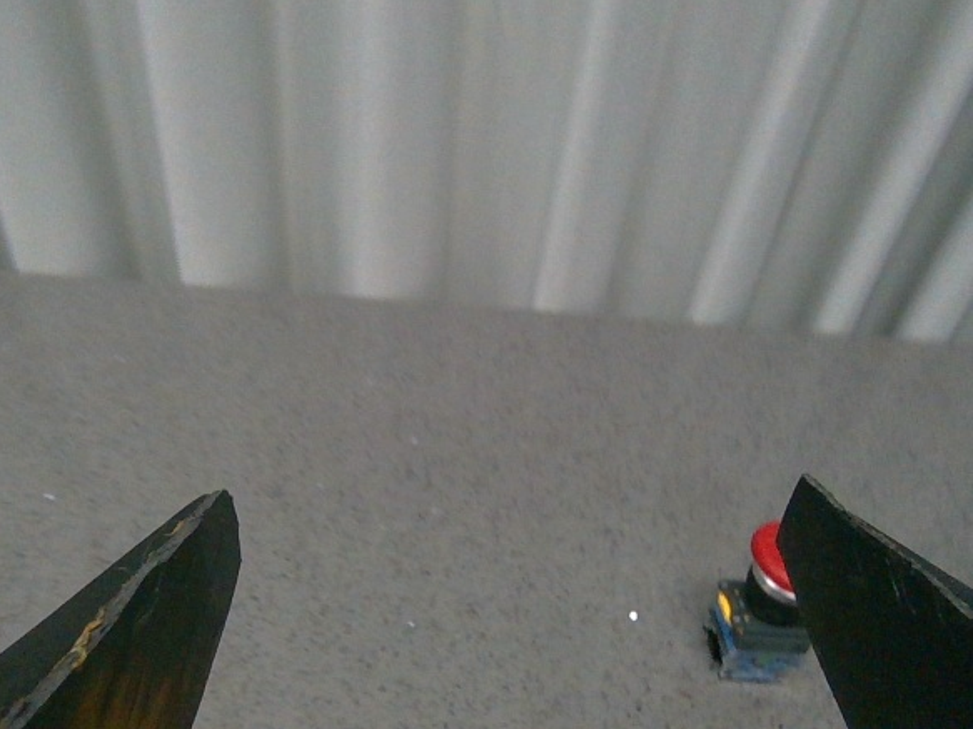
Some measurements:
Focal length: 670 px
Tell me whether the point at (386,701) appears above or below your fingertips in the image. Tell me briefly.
In the image, the point at (386,701) is below the fingertips.

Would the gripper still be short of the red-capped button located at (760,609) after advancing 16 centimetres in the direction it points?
No.

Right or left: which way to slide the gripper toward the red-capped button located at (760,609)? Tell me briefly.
Right, I think.

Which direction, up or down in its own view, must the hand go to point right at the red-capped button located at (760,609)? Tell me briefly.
Should be down.

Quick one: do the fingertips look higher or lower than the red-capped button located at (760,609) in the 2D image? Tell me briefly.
The fingertips are higher in the 2D image.

